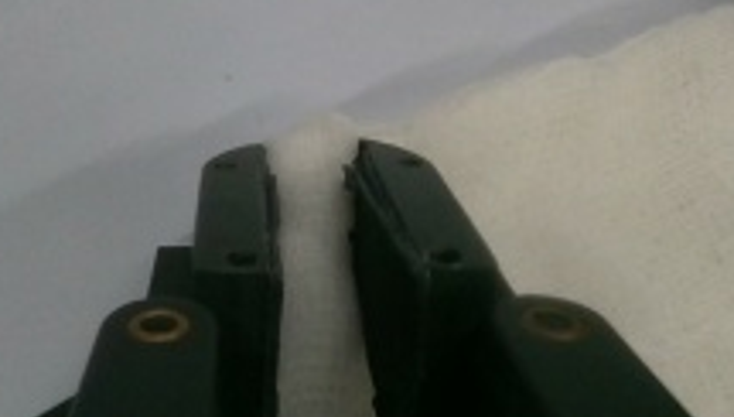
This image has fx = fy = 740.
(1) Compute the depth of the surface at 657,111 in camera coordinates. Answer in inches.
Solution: It's 4.5 inches away.
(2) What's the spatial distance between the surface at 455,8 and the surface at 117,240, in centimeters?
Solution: Roughly 7.9 centimeters.
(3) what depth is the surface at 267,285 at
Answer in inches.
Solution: Estimated at 2.9 inches.
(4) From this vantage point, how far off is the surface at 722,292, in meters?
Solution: About 0.108 meters from the camera.
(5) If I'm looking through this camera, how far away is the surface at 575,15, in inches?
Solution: Roughly 6.1 inches from the viewpoint.
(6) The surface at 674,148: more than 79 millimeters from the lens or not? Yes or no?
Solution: yes
